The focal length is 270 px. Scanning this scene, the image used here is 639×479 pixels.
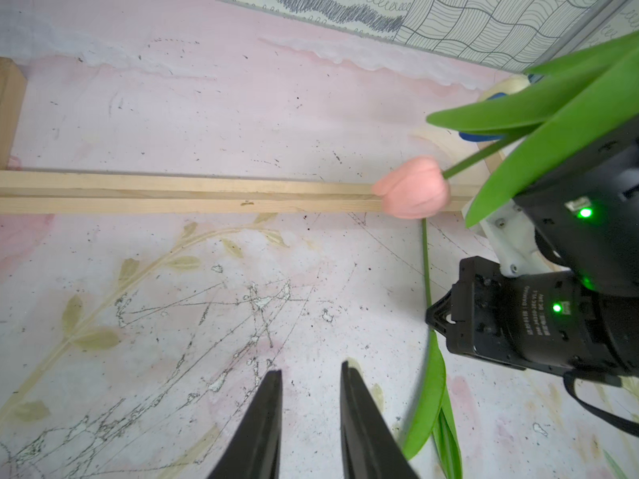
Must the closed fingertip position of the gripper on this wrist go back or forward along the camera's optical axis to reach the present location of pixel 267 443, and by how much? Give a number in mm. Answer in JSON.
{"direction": "back", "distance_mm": 27}

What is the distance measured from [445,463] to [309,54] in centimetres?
49.3

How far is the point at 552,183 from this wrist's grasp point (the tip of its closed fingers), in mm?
131

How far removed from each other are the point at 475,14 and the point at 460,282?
56.2 centimetres

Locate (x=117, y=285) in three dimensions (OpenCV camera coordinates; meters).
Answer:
(-0.165, 0.035, 0.215)

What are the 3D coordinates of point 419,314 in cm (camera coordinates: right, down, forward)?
(10.8, 7.6, 29.6)

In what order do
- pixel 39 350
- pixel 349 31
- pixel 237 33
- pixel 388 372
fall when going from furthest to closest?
1. pixel 349 31
2. pixel 237 33
3. pixel 388 372
4. pixel 39 350

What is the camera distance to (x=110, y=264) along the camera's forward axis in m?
0.219

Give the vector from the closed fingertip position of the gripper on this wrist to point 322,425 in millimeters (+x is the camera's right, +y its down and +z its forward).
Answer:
(5, 96, 130)

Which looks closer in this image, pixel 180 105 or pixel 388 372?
pixel 388 372

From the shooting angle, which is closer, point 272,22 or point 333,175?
point 333,175

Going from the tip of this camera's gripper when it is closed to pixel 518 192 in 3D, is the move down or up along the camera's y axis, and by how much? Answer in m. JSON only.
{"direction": "up", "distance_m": 0.072}

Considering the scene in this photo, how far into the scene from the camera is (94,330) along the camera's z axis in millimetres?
200

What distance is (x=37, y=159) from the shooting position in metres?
0.229

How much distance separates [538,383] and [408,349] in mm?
166

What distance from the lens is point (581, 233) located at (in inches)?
4.46

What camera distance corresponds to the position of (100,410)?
0.185m

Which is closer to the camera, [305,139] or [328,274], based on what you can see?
[328,274]

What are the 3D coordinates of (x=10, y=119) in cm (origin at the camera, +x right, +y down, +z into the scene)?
(-27.6, -10.0, 22.8)

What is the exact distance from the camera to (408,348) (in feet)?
0.908

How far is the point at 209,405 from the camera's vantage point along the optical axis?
0.679 ft

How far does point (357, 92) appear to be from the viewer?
40.5cm

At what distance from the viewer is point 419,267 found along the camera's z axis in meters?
0.320

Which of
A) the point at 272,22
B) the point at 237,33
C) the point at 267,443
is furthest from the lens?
the point at 272,22

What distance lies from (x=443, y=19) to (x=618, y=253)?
0.576 metres

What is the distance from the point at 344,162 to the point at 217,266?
0.643 ft

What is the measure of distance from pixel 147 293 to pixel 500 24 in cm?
74.7
